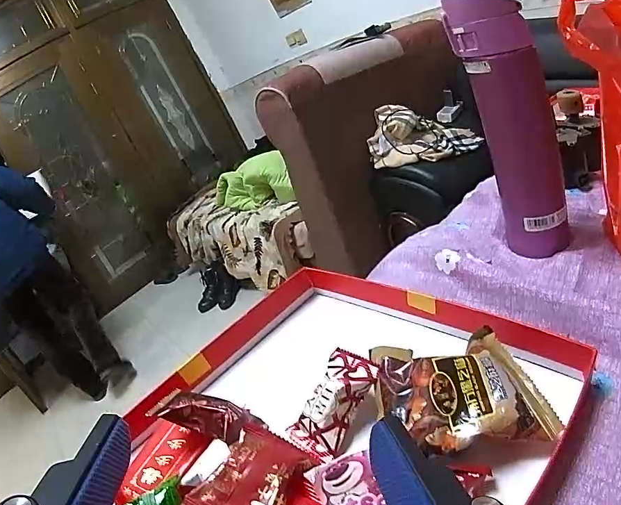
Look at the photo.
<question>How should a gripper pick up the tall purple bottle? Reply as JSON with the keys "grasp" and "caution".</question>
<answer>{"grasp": "Close the jaws around the middle of the body from the side and lift straight up", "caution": "Keep it upright, as it may hold liquid, and avoid bumping the red bag beside it"}</answer>
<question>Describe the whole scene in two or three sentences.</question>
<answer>In the foreground, an open box with a red rim and white inside holds several wrapped snacks, and it sits by a purple cloth with a tall purple bottle and a red bag on it. Behind it is a room with a brown sofa, a bright green bundle on a patterned cover, and a pair of black boots on the floor. A person in a blue top and dark trousers is partly visible on the left, near wooden doors with decorated glass.</answer>
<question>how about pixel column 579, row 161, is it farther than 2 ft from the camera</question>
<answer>no</answer>
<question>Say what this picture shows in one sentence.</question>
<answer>A gripper is held over a red-edged box of wrapped snacks on a purple cloth, with a purple bottle nearby and a living room behind.</answer>
